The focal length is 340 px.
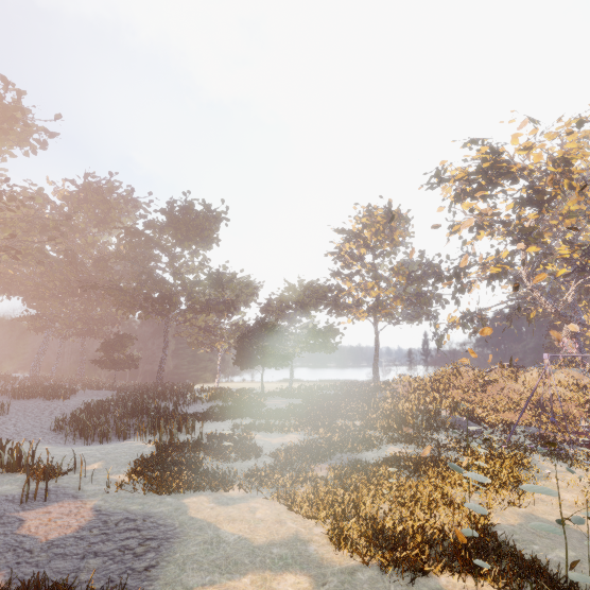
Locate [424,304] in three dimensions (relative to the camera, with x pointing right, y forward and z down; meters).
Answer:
(21.51, 56.34, 1.66)

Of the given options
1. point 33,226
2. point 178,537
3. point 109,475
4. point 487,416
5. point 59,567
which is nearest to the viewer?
point 59,567

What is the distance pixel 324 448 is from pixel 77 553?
11.1m

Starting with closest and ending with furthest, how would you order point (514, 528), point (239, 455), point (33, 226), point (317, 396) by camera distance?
point (514, 528), point (239, 455), point (317, 396), point (33, 226)

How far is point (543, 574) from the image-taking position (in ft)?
21.8

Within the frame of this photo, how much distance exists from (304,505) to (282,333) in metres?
29.4

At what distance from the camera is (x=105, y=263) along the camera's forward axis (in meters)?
50.5

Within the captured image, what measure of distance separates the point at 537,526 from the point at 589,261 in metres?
36.2

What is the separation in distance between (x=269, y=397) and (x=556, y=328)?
5813 cm

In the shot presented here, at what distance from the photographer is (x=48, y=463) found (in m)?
13.2

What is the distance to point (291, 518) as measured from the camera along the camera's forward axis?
9.75m

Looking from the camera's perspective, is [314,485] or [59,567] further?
[314,485]

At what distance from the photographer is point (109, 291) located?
1642 inches

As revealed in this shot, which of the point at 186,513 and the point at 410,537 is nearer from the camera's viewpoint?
the point at 410,537

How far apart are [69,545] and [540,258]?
4234 cm

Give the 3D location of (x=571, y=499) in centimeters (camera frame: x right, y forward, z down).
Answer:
(972, 1177, 722)

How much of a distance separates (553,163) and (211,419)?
34023 millimetres

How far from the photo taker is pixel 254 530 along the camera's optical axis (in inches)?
355

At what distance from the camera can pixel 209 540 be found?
8.43 meters

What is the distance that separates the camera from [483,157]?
2809 cm

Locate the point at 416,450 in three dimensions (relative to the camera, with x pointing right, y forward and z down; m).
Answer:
(6.26, 17.28, 8.06)

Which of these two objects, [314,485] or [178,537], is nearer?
[178,537]

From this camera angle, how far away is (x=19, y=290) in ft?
175
